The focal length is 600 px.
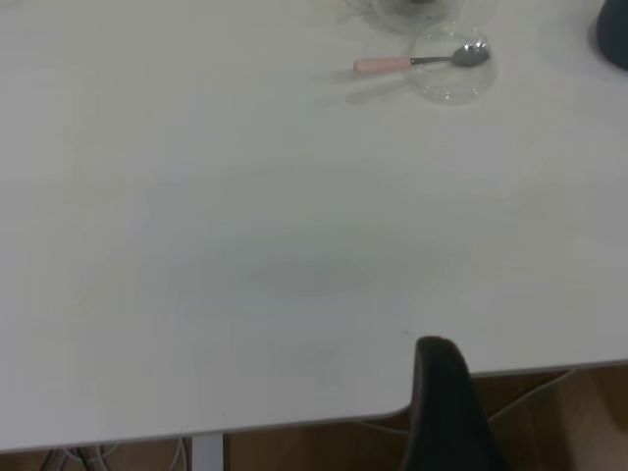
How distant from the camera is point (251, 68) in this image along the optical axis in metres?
0.583

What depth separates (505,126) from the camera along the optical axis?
0.550 meters

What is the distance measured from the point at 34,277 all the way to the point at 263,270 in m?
0.188

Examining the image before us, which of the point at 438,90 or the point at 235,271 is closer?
the point at 235,271

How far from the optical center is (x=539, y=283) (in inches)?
19.26

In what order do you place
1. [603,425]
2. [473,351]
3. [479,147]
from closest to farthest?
[473,351], [479,147], [603,425]

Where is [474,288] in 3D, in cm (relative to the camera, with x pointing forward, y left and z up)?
(48.8, -12.4, -3.8)

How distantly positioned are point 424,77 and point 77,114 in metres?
0.327

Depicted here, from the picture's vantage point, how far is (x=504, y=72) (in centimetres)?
57.4

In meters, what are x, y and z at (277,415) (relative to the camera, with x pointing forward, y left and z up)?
(0.450, 0.032, -0.130)

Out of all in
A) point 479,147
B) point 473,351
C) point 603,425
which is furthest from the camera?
point 603,425

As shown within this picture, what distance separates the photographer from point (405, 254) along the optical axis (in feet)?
1.645

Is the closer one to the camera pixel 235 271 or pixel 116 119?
pixel 235 271

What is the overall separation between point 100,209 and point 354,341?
0.248 metres

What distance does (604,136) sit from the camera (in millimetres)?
543

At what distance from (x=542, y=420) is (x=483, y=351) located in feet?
2.835

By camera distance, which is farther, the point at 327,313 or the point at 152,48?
the point at 152,48

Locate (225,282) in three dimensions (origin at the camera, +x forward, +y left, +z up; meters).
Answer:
(0.494, 0.079, -0.033)

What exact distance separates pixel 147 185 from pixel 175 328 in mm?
135

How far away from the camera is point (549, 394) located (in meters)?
1.243

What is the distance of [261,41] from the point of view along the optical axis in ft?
1.956

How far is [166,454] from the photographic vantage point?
1.180m

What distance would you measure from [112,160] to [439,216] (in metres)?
0.295
